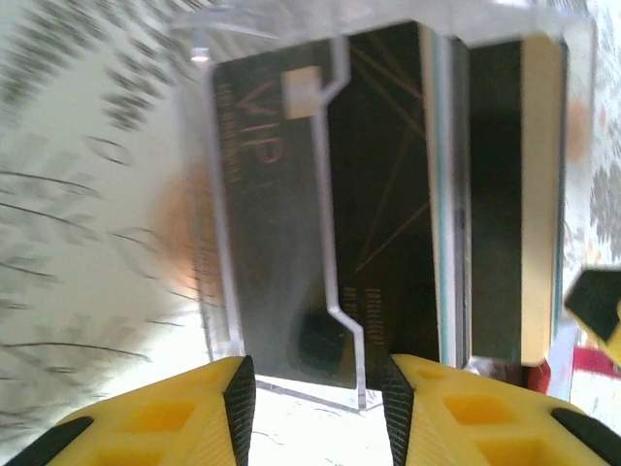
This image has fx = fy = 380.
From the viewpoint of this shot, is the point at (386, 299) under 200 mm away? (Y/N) Y.
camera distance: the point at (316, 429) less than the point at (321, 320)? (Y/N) N.
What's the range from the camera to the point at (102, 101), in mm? 92
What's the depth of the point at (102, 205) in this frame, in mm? 93
